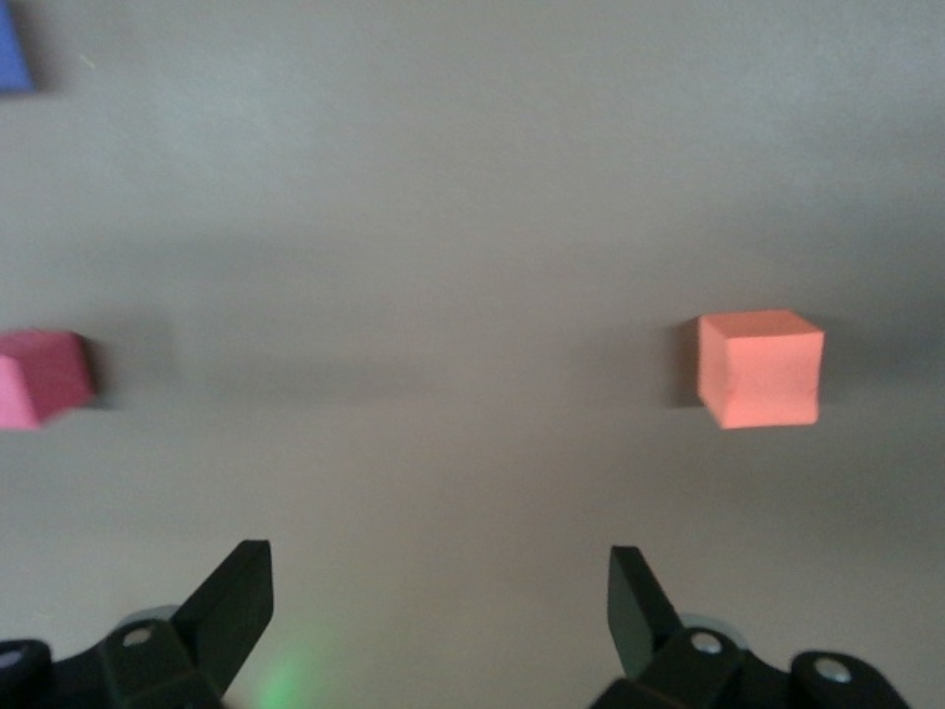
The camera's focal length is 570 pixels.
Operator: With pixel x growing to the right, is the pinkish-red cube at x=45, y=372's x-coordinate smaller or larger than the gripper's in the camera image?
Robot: smaller
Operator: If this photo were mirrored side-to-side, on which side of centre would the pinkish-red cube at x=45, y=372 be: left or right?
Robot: right
